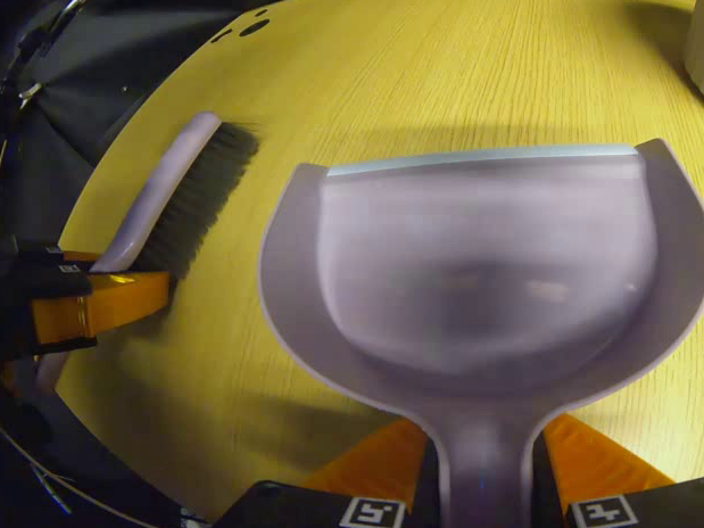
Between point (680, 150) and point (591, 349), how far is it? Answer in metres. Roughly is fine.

0.13

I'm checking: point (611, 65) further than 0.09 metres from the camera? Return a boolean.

true

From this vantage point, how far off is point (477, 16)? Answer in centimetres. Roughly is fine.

22

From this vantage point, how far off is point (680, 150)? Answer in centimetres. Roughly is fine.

12

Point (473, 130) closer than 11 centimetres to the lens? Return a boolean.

false

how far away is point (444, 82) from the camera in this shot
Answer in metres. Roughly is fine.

0.19

